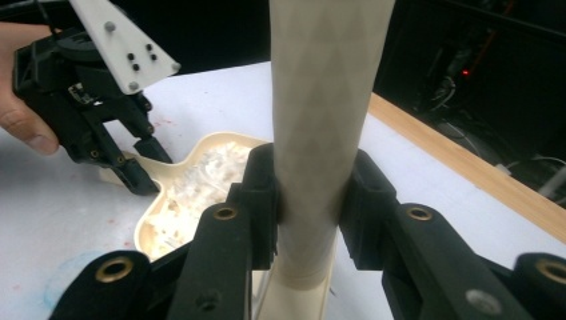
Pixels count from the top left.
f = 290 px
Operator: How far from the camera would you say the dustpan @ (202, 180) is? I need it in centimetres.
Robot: 26.9
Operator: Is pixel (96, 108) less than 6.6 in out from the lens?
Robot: No.
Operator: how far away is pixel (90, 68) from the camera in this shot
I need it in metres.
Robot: 0.186
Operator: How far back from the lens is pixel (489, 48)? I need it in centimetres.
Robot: 158.8
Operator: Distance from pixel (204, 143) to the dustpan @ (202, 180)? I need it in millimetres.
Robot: 48
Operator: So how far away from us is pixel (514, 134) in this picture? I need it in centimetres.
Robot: 150.3
